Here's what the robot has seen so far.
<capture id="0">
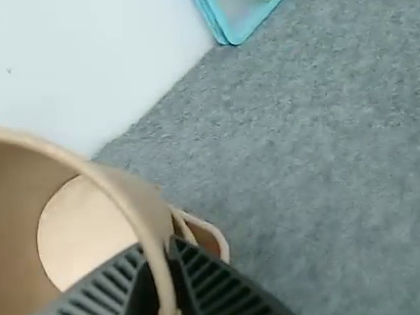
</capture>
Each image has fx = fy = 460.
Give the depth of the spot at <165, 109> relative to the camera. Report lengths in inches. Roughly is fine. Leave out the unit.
13
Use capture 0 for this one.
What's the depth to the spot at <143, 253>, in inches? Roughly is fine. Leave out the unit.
4
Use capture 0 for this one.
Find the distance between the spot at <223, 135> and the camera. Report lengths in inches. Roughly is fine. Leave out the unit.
12
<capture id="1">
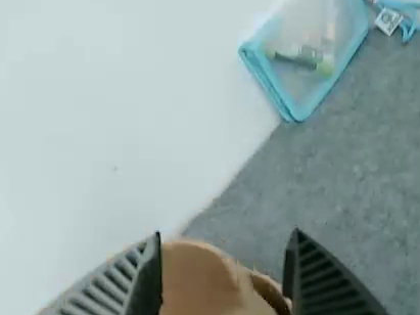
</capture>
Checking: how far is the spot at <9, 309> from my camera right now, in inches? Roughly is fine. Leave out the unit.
16
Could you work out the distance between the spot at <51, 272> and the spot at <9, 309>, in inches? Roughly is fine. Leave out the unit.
2
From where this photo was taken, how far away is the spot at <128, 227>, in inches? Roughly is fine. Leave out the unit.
18
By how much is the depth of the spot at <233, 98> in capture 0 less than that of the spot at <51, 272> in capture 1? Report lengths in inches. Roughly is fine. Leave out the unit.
4
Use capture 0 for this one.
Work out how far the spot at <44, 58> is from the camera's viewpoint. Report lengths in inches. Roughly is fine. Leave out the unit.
15
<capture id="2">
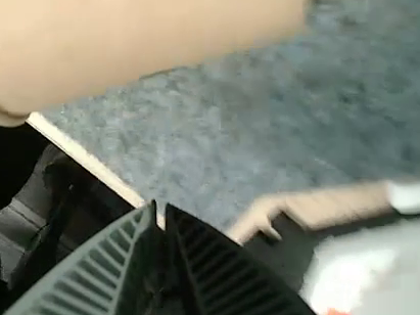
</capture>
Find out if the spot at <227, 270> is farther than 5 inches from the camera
No
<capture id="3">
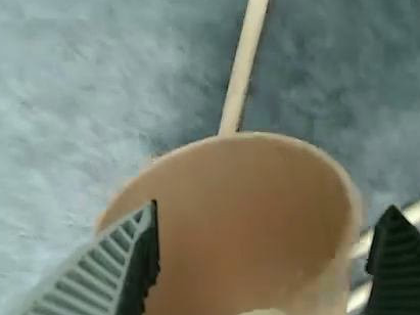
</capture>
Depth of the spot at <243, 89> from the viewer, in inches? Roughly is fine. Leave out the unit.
7
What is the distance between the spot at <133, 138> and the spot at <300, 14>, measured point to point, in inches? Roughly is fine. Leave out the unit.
3
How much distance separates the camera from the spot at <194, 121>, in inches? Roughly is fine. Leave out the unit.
8
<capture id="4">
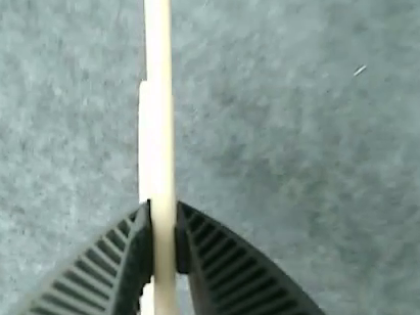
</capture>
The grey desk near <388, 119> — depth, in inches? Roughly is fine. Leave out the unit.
9
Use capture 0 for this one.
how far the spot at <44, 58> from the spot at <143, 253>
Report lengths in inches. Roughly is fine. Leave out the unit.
12
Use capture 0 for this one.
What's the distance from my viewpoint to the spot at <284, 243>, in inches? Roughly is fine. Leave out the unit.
11
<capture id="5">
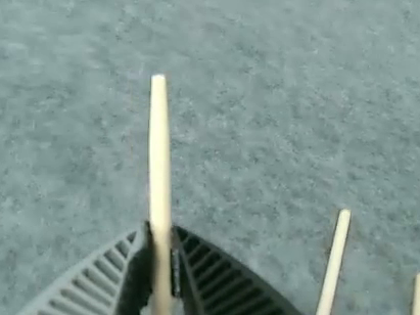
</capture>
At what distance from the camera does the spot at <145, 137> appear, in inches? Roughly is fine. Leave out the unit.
9
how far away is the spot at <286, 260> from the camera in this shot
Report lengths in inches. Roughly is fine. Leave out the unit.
9
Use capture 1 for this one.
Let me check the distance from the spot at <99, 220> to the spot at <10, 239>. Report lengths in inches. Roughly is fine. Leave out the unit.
3
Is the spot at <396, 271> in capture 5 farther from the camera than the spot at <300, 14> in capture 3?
Yes
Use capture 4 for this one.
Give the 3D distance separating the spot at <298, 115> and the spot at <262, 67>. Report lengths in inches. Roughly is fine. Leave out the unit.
1
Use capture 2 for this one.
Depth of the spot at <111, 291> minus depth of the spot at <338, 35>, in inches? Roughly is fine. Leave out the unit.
-3
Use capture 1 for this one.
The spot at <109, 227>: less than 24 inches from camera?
Yes
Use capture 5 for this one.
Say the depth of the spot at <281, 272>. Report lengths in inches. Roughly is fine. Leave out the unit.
8
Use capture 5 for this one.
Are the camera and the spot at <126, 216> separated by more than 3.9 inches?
Yes
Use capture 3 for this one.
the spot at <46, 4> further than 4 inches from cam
Yes
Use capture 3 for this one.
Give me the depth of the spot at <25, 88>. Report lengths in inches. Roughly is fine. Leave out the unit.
7
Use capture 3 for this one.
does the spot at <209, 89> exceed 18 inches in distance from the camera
No
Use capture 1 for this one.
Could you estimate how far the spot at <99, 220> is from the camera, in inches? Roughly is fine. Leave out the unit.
18
